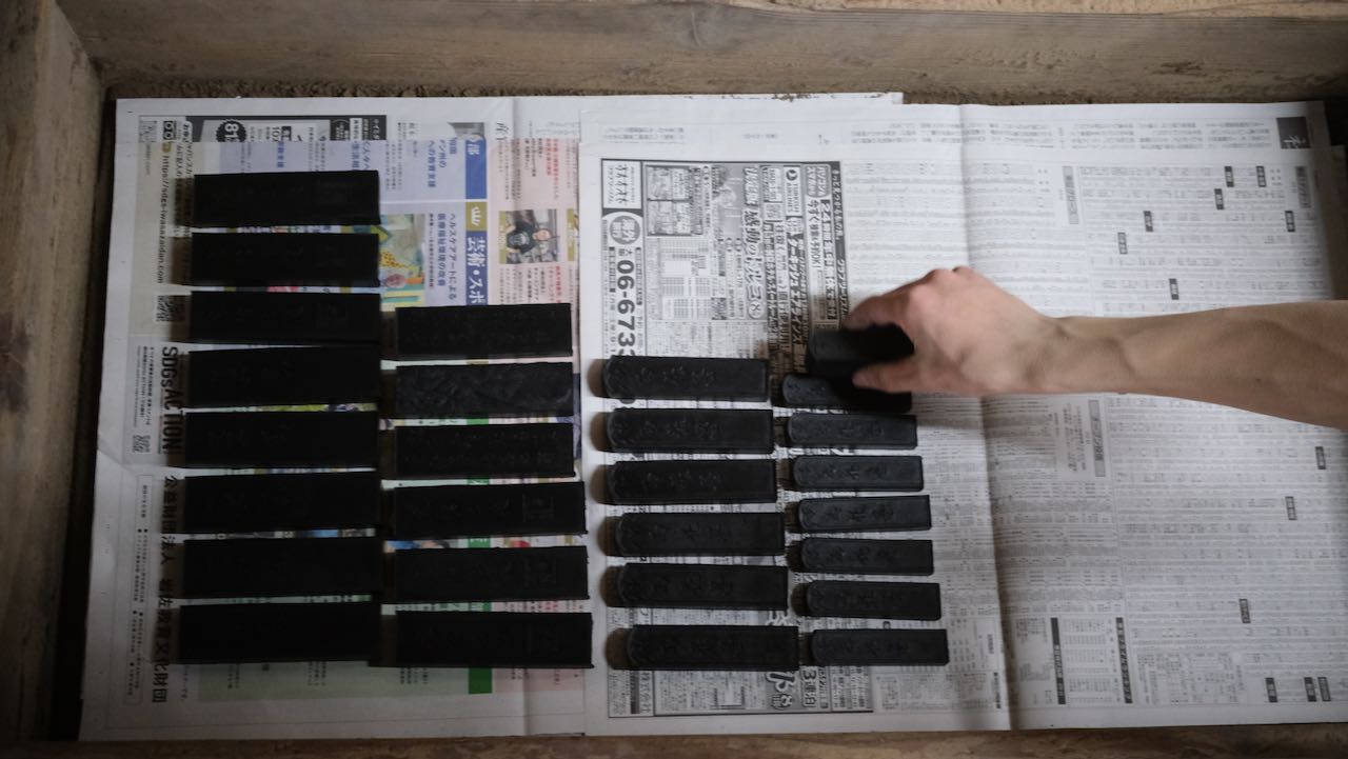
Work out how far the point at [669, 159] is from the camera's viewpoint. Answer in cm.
Around 100.2 cm.
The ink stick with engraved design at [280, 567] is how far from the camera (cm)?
Close to 92.4 cm.
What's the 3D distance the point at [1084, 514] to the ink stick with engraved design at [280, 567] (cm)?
Straight line: 66.4 cm.
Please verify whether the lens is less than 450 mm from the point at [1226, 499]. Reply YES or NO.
NO
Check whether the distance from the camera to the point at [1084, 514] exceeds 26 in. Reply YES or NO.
YES
